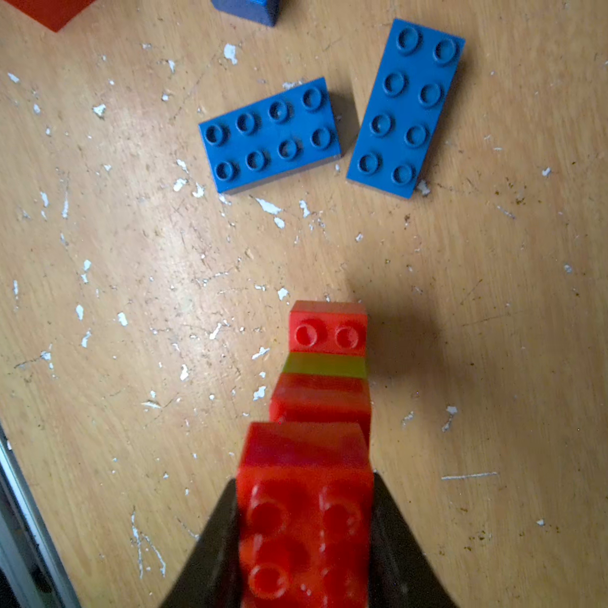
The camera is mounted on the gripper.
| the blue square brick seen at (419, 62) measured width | 3.1 centimeters |
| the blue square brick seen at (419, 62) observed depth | 14.5 centimeters |
